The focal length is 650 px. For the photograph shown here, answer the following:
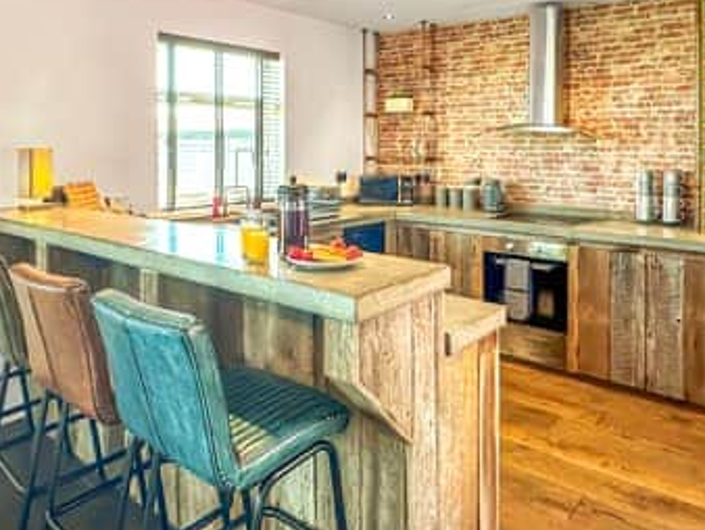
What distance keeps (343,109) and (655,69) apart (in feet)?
8.29

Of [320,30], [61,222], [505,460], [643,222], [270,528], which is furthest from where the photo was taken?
[320,30]

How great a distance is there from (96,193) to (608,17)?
3.74 metres

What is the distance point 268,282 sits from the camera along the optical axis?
1.59 m

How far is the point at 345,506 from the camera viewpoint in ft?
6.20

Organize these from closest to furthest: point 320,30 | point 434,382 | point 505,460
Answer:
1. point 434,382
2. point 505,460
3. point 320,30

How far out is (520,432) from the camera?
3.46 metres

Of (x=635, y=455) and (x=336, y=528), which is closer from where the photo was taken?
(x=336, y=528)

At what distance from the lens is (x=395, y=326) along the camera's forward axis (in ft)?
5.43

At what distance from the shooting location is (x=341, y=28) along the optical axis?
18.3 feet

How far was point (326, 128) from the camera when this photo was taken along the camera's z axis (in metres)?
5.54

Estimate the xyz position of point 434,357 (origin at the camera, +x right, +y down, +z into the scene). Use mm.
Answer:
(231, 258, 1808)

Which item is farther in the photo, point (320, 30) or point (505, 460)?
point (320, 30)

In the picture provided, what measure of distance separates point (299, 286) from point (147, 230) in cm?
107

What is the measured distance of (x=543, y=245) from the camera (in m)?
4.38

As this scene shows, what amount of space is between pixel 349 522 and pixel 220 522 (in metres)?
0.67

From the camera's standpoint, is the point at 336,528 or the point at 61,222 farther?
the point at 61,222

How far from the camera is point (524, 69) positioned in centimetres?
517

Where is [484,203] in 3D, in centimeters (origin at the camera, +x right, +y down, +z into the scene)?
(109, -51, 529)

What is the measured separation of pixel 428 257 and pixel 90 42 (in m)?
2.81

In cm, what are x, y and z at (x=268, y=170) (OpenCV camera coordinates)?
(-66, -75, 509)

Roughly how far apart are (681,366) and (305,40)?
3.64 m

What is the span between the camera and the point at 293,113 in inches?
204
